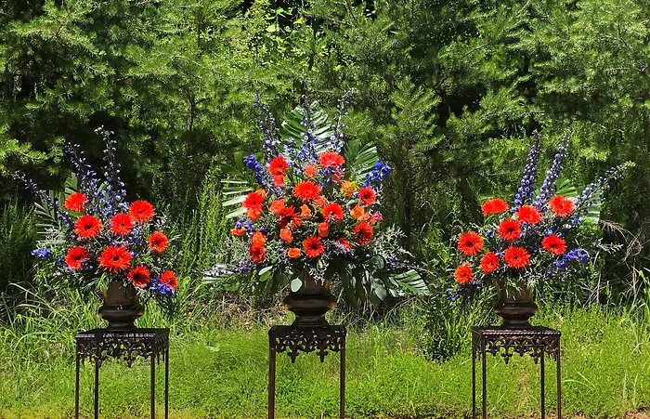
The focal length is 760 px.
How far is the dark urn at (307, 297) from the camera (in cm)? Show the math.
Endpoints: (306, 273), (306, 326)
Physical span ≈ 24.4 cm
Span in the image = 326 - 273 = 53 px
Distance from the camera = focal length · physical span / span in the image = 760 · 24.4 / 53 = 349.9 cm
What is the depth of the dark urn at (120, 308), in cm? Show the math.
Endpoints: (119, 280), (119, 330)
Physical span ≈ 23.3 cm
Span in the image = 330 - 280 = 50 px
Distance from the camera = focal length · physical span / span in the image = 760 · 23.3 / 50 = 354.2 cm
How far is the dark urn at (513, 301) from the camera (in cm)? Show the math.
Endpoints: (521, 282), (521, 328)
Physical span ≈ 22.2 cm
Span in the image = 328 - 282 = 46 px
Distance from the camera = focal length · physical span / span in the image = 760 · 22.2 / 46 = 366.8 cm
